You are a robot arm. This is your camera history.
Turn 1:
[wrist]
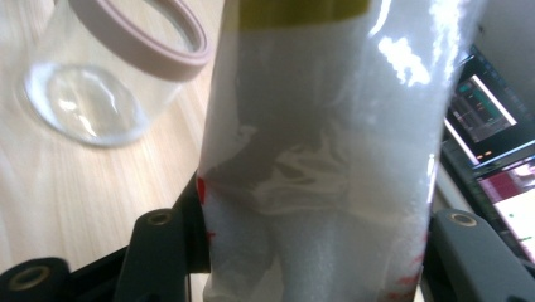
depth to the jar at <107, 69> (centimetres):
14.6
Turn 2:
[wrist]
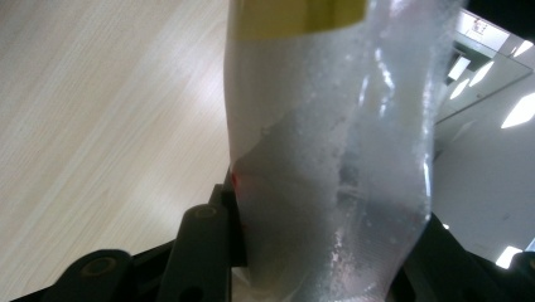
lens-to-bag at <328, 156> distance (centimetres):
6.8
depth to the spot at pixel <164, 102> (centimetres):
28.2
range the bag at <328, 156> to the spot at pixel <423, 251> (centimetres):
2.9
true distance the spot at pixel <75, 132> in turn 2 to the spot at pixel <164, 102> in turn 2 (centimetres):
9.0
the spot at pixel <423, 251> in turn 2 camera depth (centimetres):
5.8
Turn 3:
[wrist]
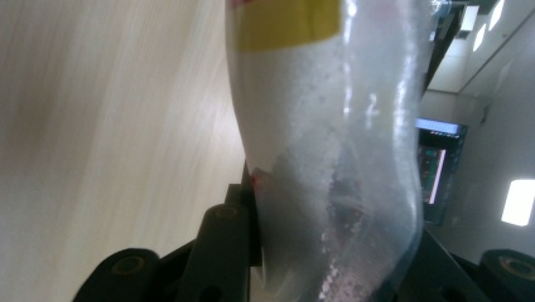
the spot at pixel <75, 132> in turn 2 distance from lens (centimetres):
21.3
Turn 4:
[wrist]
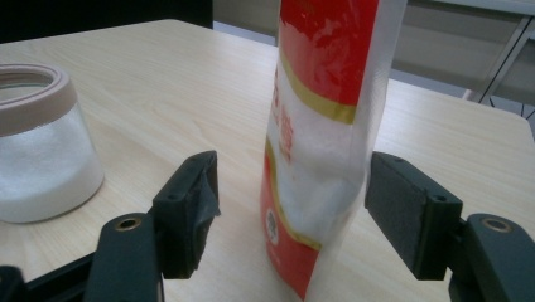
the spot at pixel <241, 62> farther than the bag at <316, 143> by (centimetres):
37.6
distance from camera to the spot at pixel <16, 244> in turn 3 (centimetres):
15.1
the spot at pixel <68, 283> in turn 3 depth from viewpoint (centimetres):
18.5
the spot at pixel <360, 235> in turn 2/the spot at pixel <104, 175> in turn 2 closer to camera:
spot at pixel <360, 235> in turn 2
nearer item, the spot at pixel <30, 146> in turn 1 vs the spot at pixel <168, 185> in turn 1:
spot at pixel <30, 146> in turn 1
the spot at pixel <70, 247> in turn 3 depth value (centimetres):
18.0
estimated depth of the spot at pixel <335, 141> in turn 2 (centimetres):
6.8
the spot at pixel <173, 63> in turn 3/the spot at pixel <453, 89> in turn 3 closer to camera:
spot at pixel <173, 63> in turn 3
